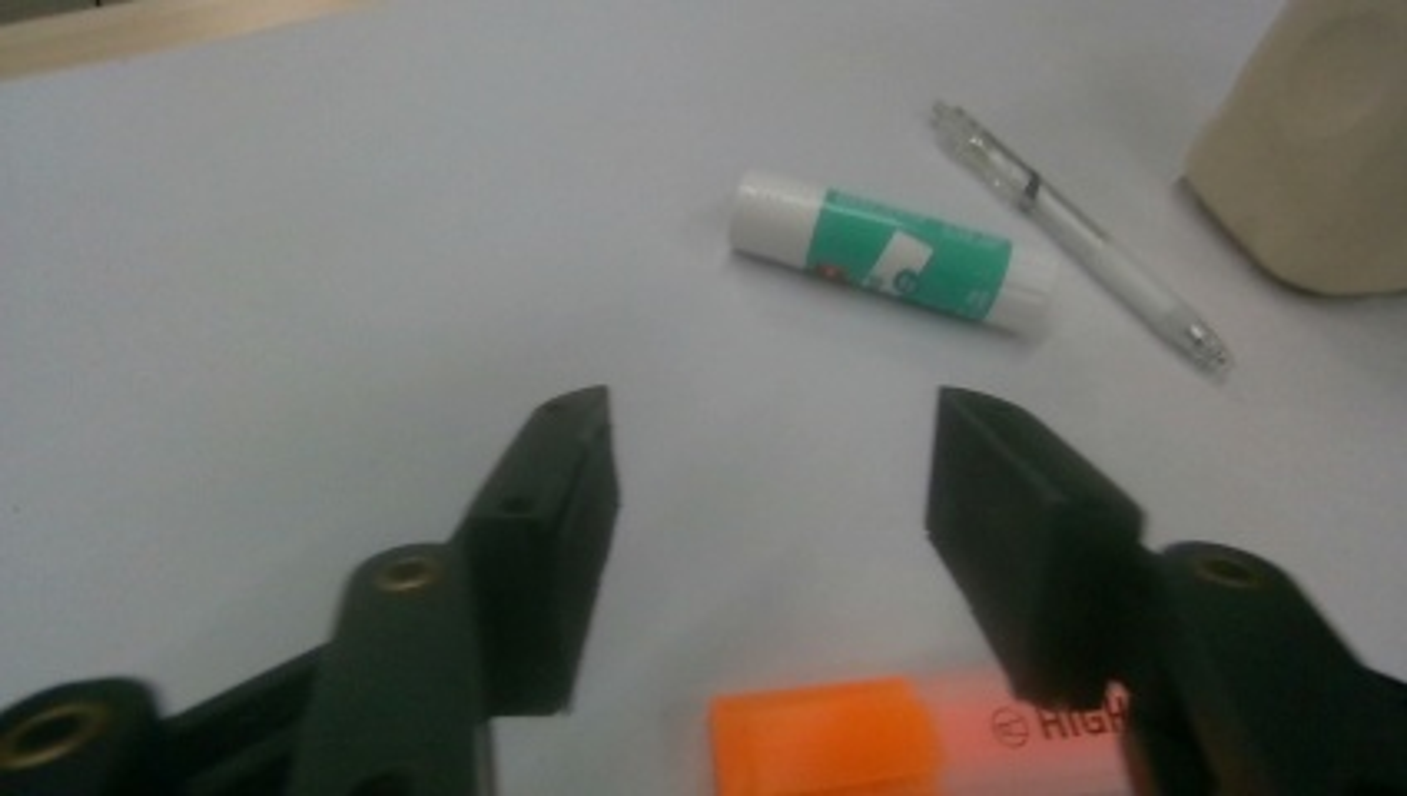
- open gripper how much for the glue stick at <857, 240>?
1) 24mm
2) 11mm
3) 112mm
4) 52mm
- 1
- Actual length of the glue stick at <857, 240>, please.
1) 193mm
2) 94mm
3) 46mm
4) 393mm
- 2
- For the glue stick at <857, 240> and the pen, which is farther from the camera?
1) the glue stick
2) the pen
- 2
- What is the distance between the camera and the orange highlighter?
1) 43mm
2) 76mm
3) 242mm
4) 136mm
- 4
- Using depth, how far is the glue stick at <857, 240> from the orange highlighter at <897, 737>?
1) 137mm
2) 70mm
- 1
